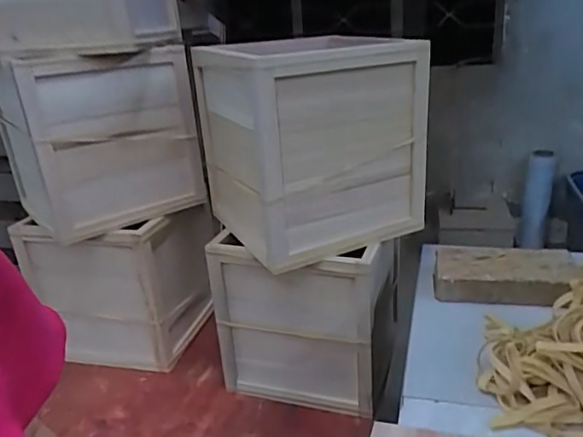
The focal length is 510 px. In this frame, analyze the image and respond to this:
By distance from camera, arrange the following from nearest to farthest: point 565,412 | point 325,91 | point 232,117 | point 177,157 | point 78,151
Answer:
point 565,412 < point 325,91 < point 232,117 < point 78,151 < point 177,157

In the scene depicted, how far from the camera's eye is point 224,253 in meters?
0.860

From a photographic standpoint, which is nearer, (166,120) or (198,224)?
(166,120)

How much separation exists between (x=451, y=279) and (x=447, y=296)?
3.0cm

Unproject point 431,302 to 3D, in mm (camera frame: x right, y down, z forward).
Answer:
(216, 129, 767)

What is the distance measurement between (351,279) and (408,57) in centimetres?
34.4

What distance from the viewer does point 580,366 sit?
53.1 cm

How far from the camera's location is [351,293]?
31.39 inches

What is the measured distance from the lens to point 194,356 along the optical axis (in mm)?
1060

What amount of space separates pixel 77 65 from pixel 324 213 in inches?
17.70

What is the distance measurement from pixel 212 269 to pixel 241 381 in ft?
0.777

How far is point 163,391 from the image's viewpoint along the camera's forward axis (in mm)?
1020

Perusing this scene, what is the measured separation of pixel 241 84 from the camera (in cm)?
70.7

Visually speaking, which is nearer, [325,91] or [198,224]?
[325,91]

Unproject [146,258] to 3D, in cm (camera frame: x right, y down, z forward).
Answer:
(-27.0, 7.4, 96.1)

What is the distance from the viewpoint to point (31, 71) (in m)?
0.801

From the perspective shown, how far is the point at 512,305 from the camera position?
2.408 ft

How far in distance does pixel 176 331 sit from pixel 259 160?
0.472 m

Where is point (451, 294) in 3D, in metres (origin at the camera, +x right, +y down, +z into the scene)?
(0.245, 0.116, 0.759)

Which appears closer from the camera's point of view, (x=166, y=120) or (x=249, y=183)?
(x=249, y=183)

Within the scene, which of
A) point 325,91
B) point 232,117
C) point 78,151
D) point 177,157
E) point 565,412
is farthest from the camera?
point 177,157

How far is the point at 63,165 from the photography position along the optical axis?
0.857 m

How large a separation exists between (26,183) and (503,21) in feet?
6.323
